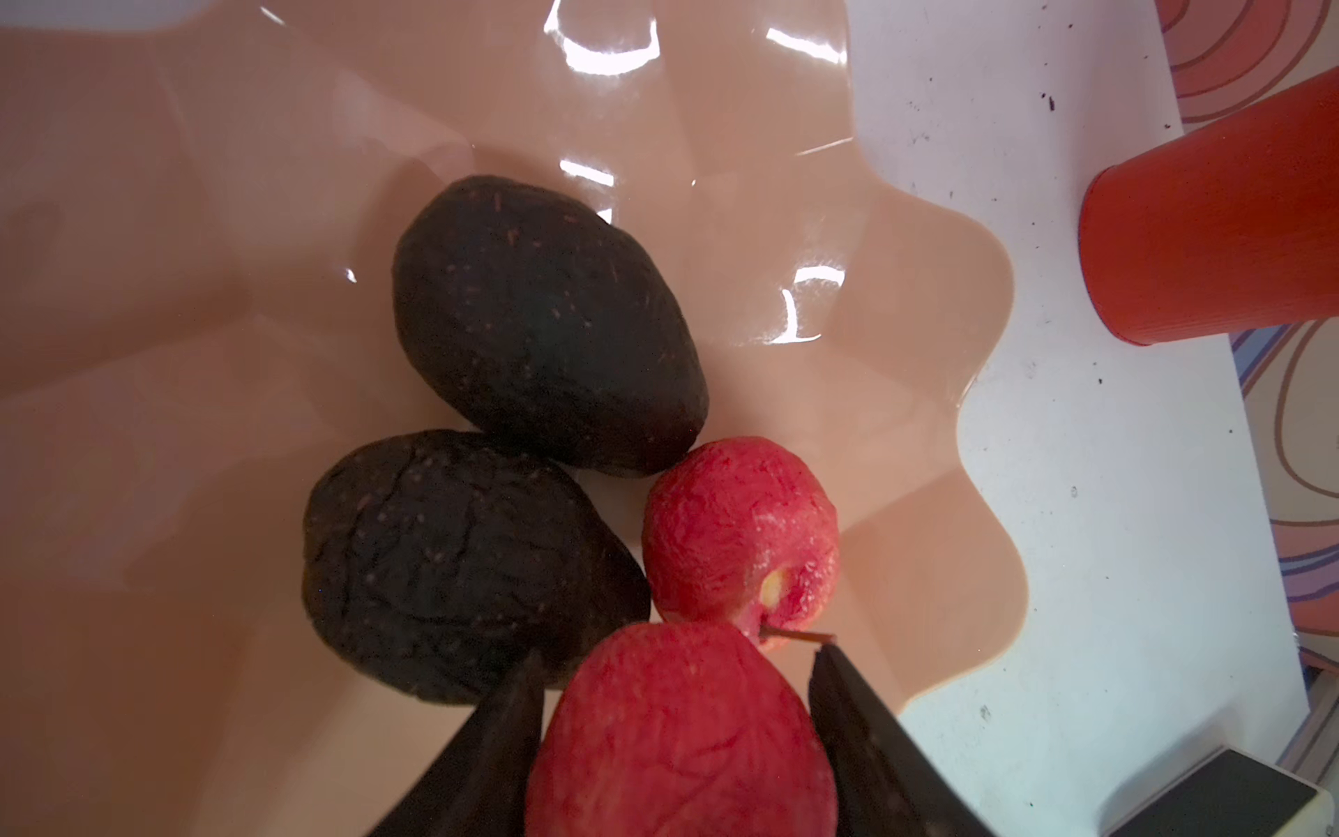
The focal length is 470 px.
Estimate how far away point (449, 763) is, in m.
0.065
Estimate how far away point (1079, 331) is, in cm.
27.1
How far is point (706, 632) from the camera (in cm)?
8.6
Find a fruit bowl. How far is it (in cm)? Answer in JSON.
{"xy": [230, 146], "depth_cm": 9.6}
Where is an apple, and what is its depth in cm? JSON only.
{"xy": [741, 533], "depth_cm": 11.5}
